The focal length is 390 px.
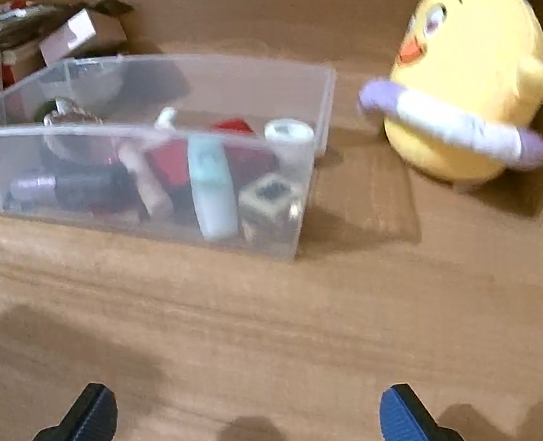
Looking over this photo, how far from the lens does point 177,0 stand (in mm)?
381

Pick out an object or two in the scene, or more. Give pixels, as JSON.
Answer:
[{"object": "clear plastic bin", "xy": [130, 180]}]

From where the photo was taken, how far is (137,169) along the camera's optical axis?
0.201 meters

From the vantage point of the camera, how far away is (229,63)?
30.9cm

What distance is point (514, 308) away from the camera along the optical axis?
8.00 inches

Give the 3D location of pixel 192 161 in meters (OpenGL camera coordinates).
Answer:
(-0.039, 0.030, -0.191)

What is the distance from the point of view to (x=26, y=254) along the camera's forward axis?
21.6 cm

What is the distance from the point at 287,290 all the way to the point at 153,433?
10.1 cm

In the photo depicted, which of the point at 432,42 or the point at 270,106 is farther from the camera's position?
the point at 270,106

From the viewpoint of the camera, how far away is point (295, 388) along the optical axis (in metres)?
0.156

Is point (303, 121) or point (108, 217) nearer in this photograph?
point (108, 217)

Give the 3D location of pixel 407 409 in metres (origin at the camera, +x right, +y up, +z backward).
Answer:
(0.037, -0.048, -0.091)

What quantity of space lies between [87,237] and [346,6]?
0.329 m

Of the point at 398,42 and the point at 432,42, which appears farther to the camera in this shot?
the point at 398,42

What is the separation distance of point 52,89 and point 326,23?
0.907 feet

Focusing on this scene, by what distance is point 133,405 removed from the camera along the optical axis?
14.3 centimetres

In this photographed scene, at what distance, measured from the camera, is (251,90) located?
1.055 feet

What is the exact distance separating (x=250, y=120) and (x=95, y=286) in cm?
20.2
